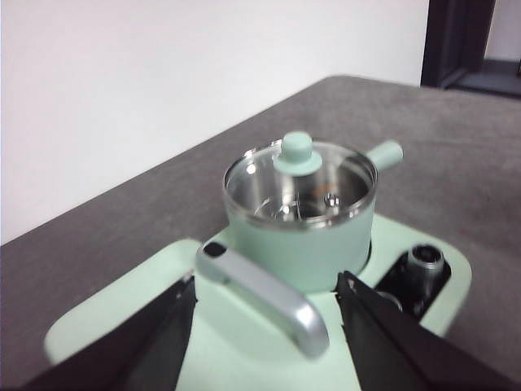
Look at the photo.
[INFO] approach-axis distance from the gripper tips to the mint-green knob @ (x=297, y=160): 24.4 cm
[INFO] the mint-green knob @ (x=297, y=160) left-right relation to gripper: right
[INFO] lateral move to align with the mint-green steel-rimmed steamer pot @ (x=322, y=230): right by 4.8 cm
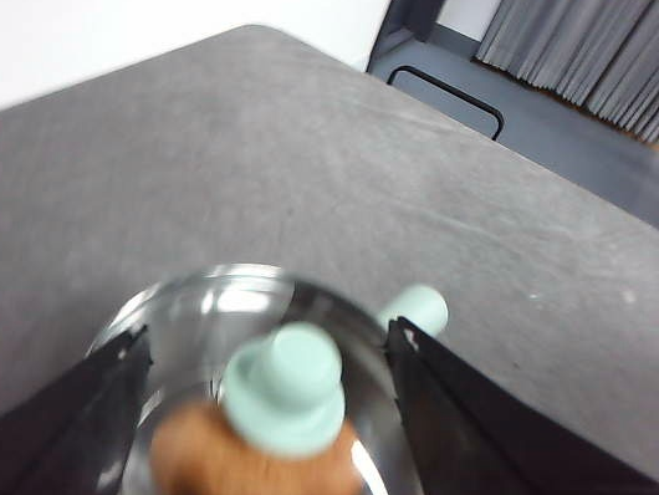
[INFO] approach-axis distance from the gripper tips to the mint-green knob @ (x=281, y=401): 5.9 cm
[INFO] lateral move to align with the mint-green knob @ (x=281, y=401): right by 0.3 cm
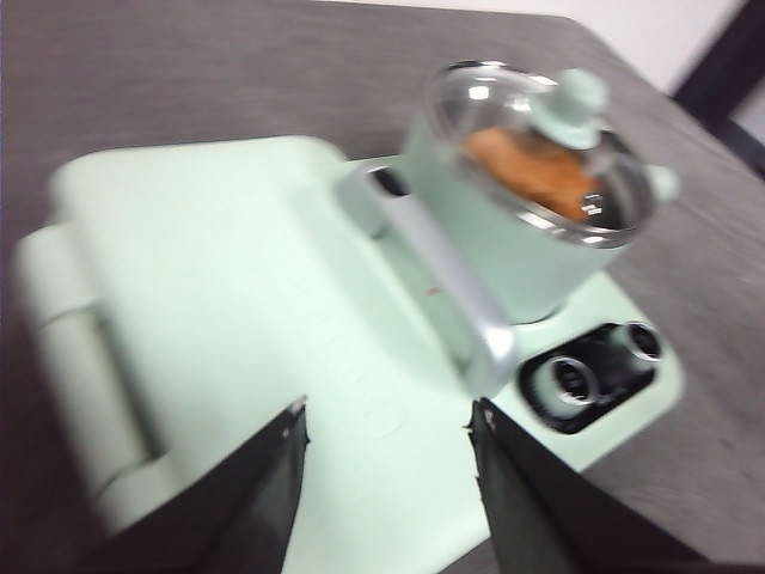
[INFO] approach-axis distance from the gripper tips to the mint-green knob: 22.3 cm
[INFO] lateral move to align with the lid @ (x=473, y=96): right by 5.6 cm
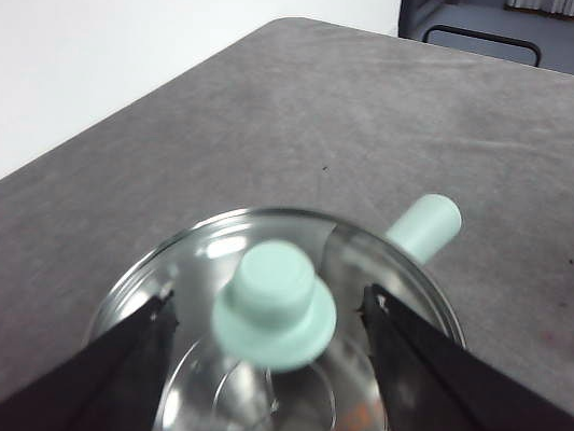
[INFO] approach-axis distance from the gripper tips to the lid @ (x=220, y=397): 8.7 cm
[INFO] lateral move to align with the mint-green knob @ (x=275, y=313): right by 0.1 cm
